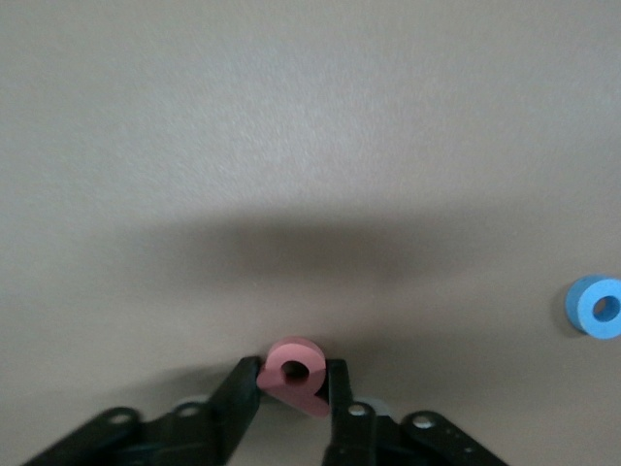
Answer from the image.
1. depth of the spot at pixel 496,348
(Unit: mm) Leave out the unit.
158
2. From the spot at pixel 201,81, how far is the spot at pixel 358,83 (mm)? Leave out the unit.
59
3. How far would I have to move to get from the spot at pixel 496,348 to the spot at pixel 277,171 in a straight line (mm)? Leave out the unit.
117
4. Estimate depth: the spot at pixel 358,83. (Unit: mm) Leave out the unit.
143
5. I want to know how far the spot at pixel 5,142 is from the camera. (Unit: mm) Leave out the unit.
140
